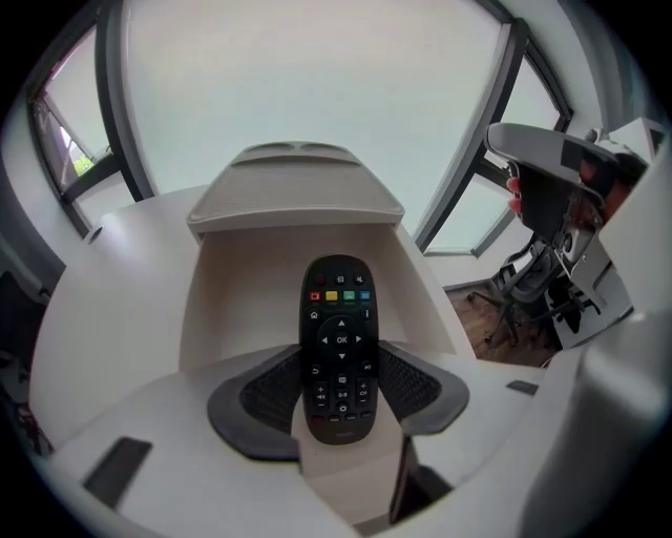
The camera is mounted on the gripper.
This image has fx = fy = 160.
Q: Find the remote control and give the pixel.
A: column 339, row 340
